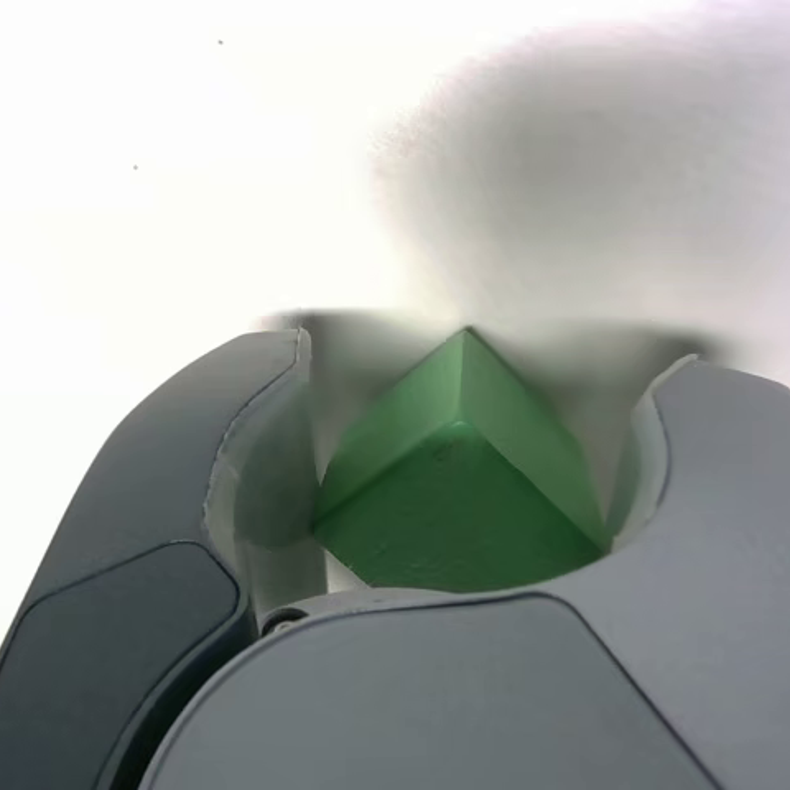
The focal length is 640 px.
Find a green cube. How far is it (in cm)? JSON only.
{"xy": [455, 479], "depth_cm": 11.6}
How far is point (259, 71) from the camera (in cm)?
13.1
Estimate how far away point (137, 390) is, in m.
0.17
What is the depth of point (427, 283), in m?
0.14
